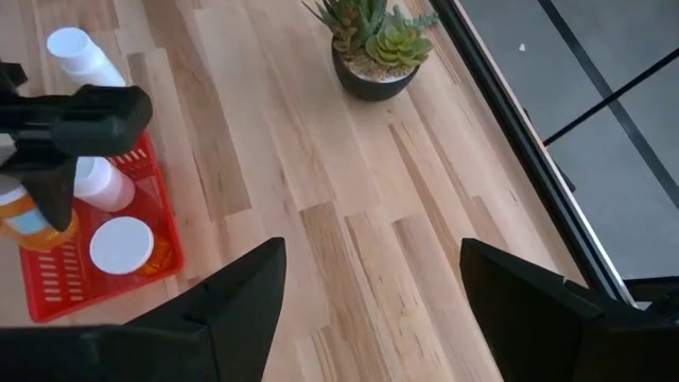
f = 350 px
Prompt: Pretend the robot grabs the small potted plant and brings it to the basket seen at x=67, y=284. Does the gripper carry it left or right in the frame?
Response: Left.

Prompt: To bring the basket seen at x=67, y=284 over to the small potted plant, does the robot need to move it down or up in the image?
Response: Up.

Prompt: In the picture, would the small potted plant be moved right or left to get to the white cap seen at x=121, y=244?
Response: Left.

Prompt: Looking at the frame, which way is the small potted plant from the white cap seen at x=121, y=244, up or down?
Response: Up.

